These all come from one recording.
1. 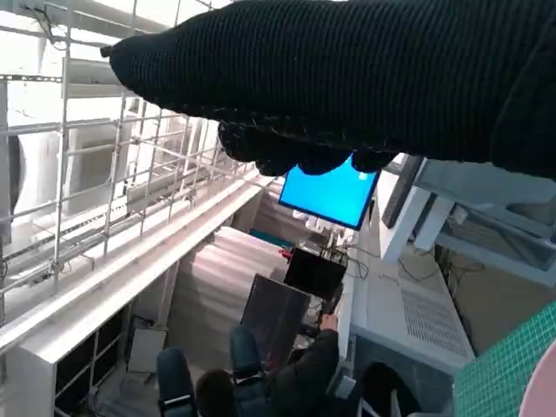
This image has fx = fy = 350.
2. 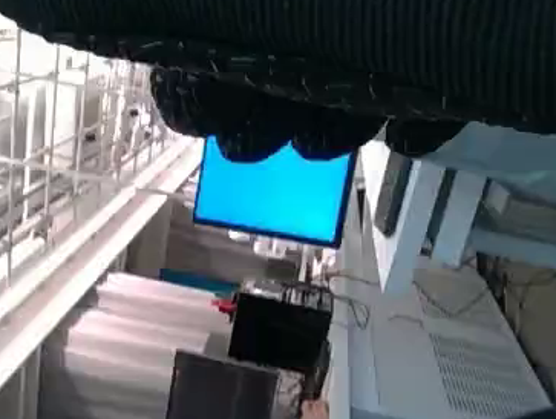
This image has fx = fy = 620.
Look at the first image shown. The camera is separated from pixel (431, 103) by 5.3 cm.
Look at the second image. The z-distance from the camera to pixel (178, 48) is 8.3 cm.
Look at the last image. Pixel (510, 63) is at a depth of 7.4 cm.
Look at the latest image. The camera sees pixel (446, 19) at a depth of 7.4 cm.
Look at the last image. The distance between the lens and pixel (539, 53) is 7.3 cm.
